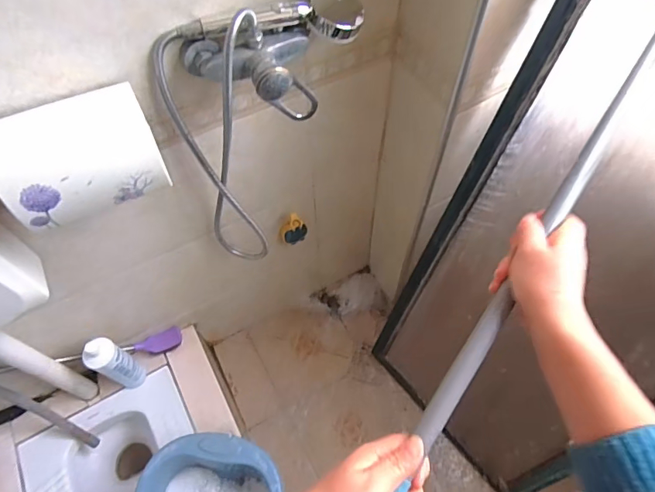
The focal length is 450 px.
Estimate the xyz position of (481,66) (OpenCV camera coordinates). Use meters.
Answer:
(0.256, -0.300, 0.760)

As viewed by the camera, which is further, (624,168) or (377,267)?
(377,267)

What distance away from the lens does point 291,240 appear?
120.5cm

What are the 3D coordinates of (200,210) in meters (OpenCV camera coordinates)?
(-0.287, -0.079, 1.013)

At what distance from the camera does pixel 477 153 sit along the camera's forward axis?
892mm

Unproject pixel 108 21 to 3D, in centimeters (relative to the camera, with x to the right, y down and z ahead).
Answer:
(-28.8, -29.6, 58.6)

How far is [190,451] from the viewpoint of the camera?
103.2cm

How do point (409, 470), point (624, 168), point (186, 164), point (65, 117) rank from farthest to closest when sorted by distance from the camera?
point (186, 164)
point (624, 168)
point (65, 117)
point (409, 470)

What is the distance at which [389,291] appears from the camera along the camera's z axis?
161.9cm

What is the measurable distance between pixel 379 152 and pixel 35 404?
113.2 cm

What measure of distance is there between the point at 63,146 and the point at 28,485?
104.1cm

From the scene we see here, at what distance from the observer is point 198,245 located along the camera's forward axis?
1.121 metres

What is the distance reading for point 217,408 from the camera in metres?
1.231

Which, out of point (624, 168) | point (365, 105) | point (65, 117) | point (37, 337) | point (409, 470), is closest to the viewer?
point (409, 470)

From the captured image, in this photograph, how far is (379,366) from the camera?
4.864 ft

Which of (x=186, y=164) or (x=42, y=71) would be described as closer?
(x=42, y=71)

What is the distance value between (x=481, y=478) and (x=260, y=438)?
0.658 meters

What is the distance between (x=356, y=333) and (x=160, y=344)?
633 millimetres

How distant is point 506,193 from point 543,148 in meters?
0.116

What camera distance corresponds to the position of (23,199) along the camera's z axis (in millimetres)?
577

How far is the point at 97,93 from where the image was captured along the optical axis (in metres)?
0.630

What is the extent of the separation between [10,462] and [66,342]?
359mm
